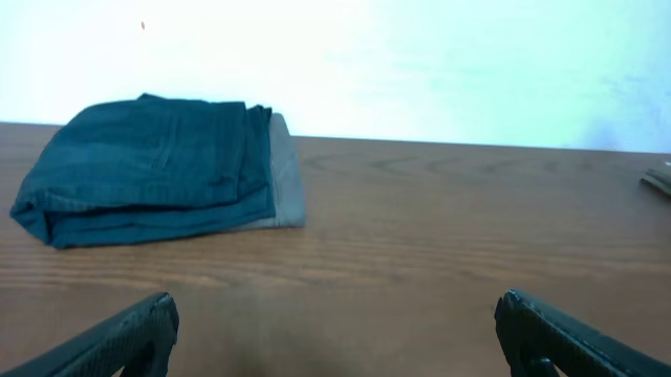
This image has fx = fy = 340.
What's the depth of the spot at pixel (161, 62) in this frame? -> 51.8 centimetres
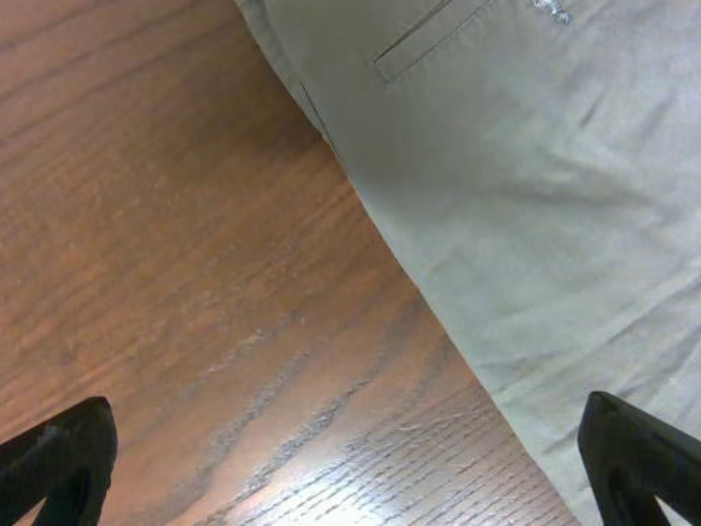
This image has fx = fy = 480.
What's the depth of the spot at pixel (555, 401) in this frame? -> 18.9 centimetres
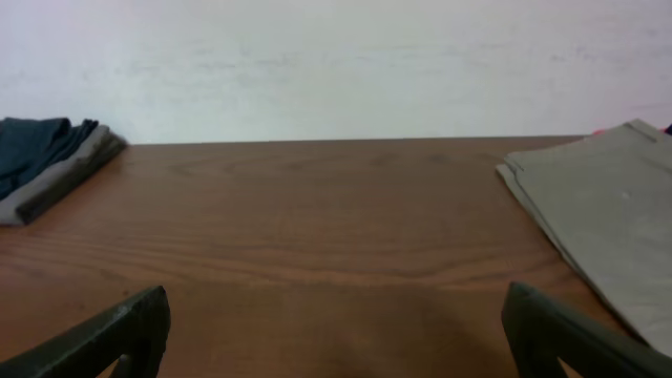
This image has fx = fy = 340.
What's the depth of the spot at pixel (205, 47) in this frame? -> 54.1 centimetres
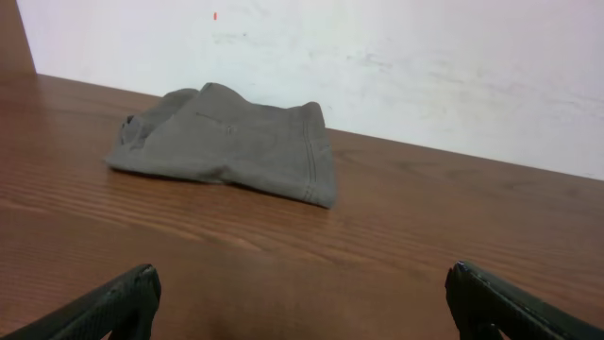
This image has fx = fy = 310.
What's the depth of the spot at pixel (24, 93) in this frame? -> 51.5 centimetres
